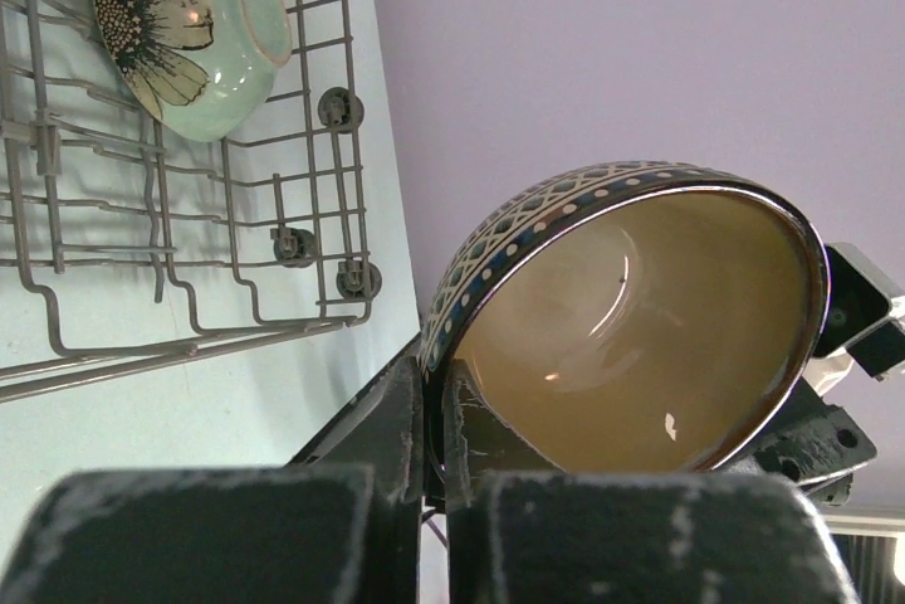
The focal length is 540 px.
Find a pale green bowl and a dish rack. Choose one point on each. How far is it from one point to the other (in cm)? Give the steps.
Pale green bowl: at (200, 50), depth: about 28.6 cm
Dish rack: at (59, 126), depth: about 25.6 cm
Gap across the image: about 7.4 cm
Depth gap = 28.6 - 25.6 = 3.0 cm
Straight-line distance = sqrt(gap across the image^2 + depth gap^2) = sqrt(7.4^2 + 3.0^2) = 8.0 cm
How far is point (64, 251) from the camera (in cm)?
25.6
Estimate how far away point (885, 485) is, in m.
0.659
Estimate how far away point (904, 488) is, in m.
0.652
